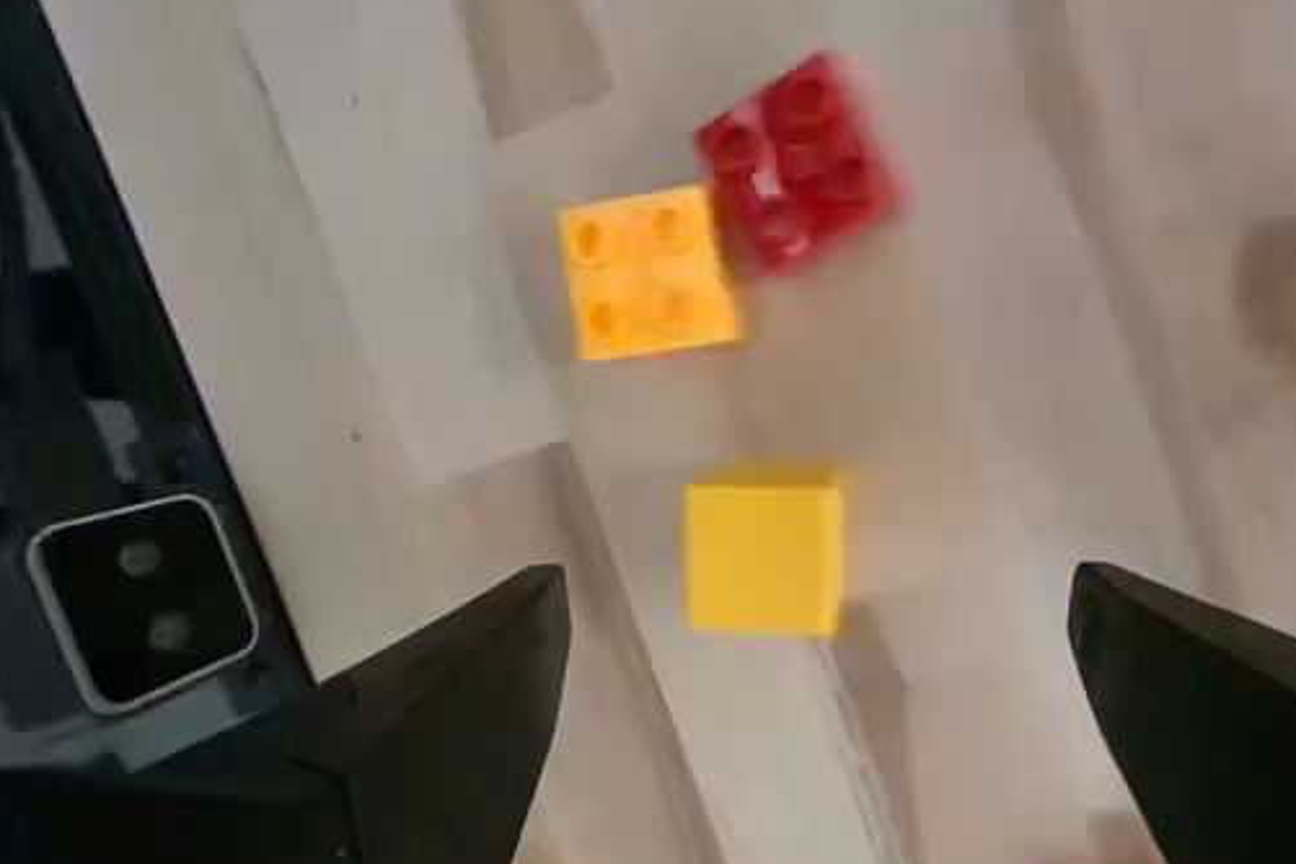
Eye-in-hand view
Measured along the camera's axes, the move that sends the red brick located at (800, 159) to where the yellow cube located at (761, 557) is comes to 0.7 centimetres left, 7.7 centimetres down and 0.6 centimetres forward.
Looking at the image, the orange brick located at (650, 275) is positioned relative to the yellow cube located at (761, 557) in this vertical direction: up.
